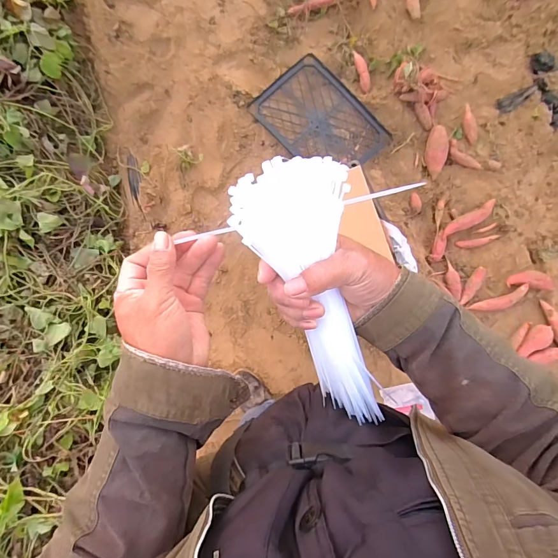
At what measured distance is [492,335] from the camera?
1.169 ft

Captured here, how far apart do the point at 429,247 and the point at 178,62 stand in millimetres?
1261

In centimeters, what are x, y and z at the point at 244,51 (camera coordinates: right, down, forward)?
(-14.1, -94.1, 152.1)

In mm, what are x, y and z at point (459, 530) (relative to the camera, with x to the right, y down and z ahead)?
(103, 143, 209)

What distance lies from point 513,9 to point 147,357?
2.131m

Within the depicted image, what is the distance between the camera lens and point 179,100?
58.16 inches

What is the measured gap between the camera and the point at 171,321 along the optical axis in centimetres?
30.9

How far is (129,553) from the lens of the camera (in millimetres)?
296

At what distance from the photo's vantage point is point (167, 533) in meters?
0.313

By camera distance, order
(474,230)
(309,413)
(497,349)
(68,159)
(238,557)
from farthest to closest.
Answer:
(474,230)
(68,159)
(309,413)
(497,349)
(238,557)

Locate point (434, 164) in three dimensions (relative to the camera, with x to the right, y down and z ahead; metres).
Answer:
(0.600, -0.441, 1.420)

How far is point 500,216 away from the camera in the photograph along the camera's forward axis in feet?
4.724

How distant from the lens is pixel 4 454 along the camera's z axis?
1043mm

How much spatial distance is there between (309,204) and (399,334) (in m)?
0.150

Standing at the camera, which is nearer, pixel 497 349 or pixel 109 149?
pixel 497 349

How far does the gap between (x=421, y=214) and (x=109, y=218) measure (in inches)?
47.43

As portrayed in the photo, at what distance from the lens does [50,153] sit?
51.37 inches

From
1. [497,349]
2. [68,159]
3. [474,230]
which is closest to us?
[497,349]

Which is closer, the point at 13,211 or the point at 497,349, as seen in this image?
the point at 497,349

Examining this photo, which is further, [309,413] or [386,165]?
[386,165]

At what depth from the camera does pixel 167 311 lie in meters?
0.307

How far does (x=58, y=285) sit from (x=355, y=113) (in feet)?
4.153

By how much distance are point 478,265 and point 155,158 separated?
1318mm
